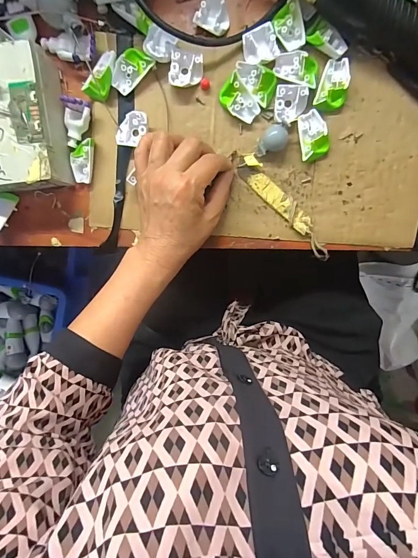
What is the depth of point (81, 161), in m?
0.335
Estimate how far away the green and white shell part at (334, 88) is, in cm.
31.6
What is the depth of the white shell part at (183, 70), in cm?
32.2
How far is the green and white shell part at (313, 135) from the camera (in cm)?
32.6
